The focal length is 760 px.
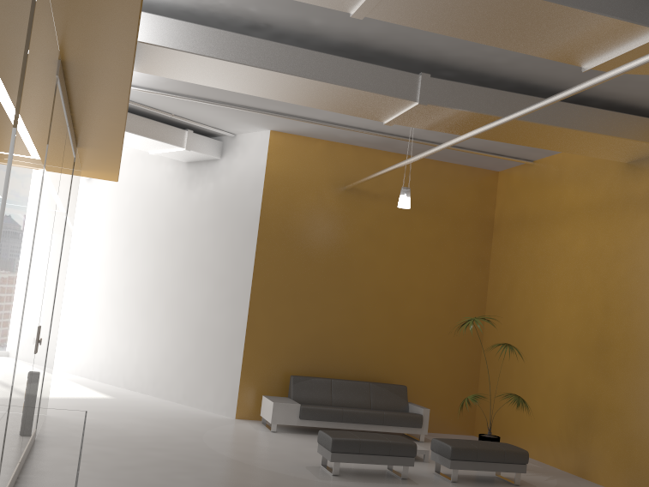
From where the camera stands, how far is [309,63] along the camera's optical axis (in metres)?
7.61

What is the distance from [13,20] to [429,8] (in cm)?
320

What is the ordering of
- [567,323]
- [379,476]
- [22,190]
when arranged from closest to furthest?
[22,190]
[379,476]
[567,323]

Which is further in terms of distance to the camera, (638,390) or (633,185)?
(633,185)

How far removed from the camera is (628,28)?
5742mm

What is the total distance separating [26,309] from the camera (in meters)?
5.46

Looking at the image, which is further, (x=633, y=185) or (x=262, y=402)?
(x=262, y=402)

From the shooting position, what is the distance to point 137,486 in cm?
681

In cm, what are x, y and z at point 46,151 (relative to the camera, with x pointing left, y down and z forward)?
(191, -63, 527)

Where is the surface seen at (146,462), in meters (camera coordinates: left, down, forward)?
(1.84, 2.26, 7.83)

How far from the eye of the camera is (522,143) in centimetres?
925

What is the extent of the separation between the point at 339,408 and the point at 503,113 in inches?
195

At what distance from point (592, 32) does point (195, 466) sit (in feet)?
18.4

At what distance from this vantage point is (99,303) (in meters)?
14.7

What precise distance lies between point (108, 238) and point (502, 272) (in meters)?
7.56

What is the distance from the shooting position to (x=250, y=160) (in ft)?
40.0

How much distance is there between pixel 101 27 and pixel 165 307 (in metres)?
9.01

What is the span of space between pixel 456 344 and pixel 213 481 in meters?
6.28

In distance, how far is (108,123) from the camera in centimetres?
729

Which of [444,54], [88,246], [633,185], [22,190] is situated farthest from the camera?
[88,246]

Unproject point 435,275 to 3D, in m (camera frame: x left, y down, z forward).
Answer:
(-1.85, 0.53, 12.61)

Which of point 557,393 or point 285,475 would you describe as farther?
point 557,393

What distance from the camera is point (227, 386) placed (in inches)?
464
